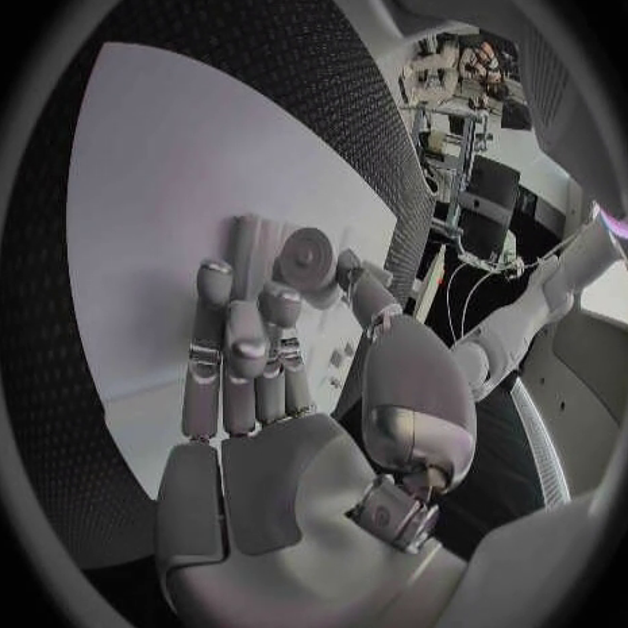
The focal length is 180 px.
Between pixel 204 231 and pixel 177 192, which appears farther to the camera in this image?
pixel 204 231

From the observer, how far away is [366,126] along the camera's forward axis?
16.1 centimetres

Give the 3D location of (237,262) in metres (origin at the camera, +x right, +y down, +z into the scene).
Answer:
(-0.051, -0.027, 0.113)

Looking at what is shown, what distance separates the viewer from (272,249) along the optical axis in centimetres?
13.1

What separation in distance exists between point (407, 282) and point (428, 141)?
3.348ft

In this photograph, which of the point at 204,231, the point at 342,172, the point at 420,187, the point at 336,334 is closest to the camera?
the point at 204,231

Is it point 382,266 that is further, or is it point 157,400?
point 382,266

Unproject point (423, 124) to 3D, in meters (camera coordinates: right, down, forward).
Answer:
(0.706, -0.966, 0.797)

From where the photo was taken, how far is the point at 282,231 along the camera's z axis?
13.4 cm

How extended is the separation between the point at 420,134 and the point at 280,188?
1.346 m

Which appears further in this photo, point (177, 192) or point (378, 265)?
point (378, 265)

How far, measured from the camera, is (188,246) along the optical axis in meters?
0.090

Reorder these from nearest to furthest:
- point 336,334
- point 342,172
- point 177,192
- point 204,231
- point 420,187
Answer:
1. point 177,192
2. point 204,231
3. point 342,172
4. point 336,334
5. point 420,187

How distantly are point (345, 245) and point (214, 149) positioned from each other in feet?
0.515

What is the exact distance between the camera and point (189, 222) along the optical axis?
8.6 centimetres

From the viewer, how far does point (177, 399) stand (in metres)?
0.114

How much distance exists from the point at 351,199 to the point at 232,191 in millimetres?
134

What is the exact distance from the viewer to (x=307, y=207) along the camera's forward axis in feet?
0.478

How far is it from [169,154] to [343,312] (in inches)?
9.60

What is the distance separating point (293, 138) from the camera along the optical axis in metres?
0.111

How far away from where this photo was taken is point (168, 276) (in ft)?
0.285

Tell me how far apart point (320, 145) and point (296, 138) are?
0.028 meters

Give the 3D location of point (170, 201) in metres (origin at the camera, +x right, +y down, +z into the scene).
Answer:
(-0.078, -0.049, 0.074)
